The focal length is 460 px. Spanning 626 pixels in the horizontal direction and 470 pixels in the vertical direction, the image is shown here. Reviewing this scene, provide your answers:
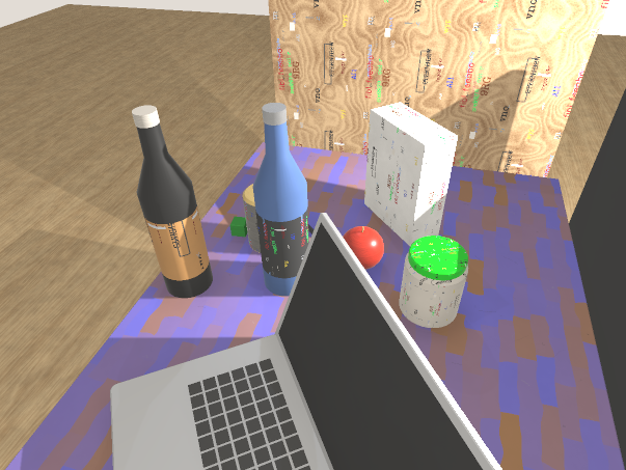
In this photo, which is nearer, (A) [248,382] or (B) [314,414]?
(B) [314,414]

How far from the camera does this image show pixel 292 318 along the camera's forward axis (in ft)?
2.00

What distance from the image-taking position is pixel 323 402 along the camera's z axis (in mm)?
526

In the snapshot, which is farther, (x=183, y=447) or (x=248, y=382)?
(x=248, y=382)

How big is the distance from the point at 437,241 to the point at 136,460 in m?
0.47

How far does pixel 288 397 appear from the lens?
57.8 centimetres

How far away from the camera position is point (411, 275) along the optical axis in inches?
24.76

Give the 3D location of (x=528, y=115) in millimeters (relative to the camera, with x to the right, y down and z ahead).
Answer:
(494, -273, 1041)

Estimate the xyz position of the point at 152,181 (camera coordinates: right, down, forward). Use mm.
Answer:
(-213, -71, 603)

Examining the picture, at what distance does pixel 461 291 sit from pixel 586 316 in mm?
211

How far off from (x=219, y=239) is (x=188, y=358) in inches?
10.23

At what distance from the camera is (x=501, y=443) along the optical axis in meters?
0.54

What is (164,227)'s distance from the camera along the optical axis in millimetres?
637

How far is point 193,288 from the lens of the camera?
2.364 ft

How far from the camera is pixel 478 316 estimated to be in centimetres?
68.7

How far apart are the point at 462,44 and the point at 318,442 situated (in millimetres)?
860

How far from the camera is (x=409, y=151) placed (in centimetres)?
72.6

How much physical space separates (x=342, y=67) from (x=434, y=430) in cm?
91.7

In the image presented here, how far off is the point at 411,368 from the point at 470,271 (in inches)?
16.23

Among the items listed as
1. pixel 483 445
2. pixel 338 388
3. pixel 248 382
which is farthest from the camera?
pixel 248 382

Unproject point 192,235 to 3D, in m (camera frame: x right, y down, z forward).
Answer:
(-0.176, 0.000, 0.666)

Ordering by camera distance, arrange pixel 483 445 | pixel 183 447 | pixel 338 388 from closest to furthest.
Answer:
pixel 483 445 < pixel 338 388 < pixel 183 447
